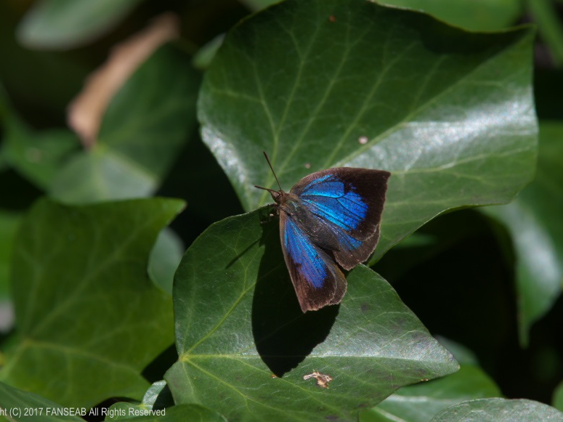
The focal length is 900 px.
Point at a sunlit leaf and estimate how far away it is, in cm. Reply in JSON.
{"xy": [88, 301], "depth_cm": 19.0}
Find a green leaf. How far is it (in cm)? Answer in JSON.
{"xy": [547, 220], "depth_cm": 21.8}
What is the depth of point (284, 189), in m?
0.186
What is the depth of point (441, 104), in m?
0.183
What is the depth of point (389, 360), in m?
0.157
